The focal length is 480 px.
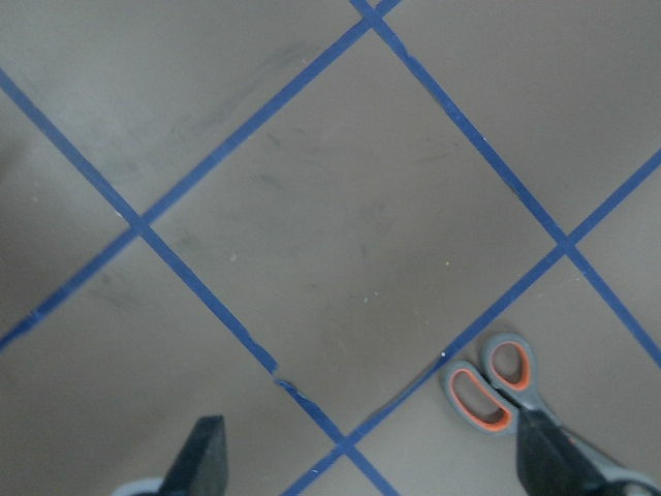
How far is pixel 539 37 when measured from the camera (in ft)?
1.23

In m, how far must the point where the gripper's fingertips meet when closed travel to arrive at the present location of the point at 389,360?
0.23

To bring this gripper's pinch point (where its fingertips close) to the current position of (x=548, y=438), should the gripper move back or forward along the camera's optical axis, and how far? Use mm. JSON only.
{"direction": "back", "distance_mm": 35}

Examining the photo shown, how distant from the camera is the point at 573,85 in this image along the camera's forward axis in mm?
378

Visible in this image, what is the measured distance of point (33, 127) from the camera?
35.5 centimetres

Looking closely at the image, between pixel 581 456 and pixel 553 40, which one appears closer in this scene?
pixel 581 456

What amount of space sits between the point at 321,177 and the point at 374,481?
247 mm

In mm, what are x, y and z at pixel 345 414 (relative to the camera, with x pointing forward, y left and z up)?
(383, -11, -132)

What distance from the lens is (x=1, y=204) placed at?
35.7 centimetres

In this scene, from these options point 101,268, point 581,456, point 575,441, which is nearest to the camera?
point 581,456

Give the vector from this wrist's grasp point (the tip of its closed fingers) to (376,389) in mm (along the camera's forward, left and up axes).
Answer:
(223, -23, -53)

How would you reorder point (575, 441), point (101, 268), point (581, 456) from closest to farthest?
point (581, 456), point (101, 268), point (575, 441)

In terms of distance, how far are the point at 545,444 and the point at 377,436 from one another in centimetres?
27.9

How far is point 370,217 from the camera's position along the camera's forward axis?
37.4 centimetres

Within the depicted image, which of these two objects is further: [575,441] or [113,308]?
[575,441]

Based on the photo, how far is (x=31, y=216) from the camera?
35.9 cm

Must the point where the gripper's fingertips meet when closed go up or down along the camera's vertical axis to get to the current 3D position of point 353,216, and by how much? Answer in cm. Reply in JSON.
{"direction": "up", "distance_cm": 8.4}

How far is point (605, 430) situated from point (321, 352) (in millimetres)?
247

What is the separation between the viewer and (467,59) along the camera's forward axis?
37.1 centimetres

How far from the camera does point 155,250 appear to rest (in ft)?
1.20

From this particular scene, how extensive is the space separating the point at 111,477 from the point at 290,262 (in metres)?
0.22

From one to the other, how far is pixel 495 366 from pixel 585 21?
0.28 meters

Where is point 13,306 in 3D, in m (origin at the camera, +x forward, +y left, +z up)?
(0.362, 0.241, -0.043)

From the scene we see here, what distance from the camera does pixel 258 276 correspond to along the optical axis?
372 millimetres

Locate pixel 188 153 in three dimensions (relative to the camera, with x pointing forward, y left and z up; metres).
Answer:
(0.363, 0.109, 0.073)

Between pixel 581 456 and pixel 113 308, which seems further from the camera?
pixel 113 308

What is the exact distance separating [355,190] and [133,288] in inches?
7.33
